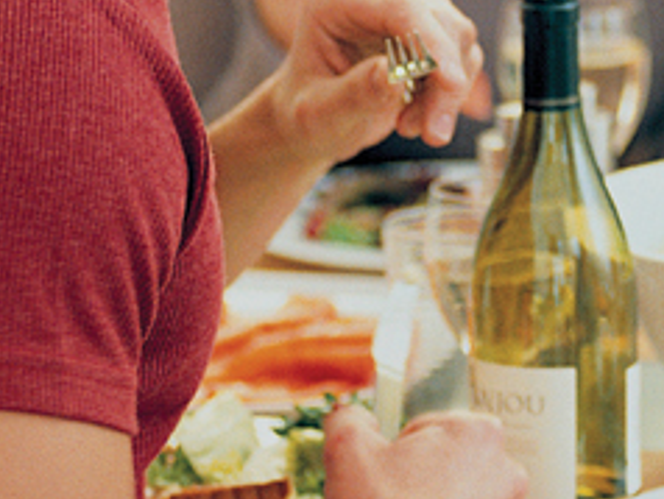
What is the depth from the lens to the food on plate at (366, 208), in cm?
253.4
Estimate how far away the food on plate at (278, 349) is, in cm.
219.7
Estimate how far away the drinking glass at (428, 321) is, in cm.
209.7
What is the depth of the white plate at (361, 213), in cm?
249.9
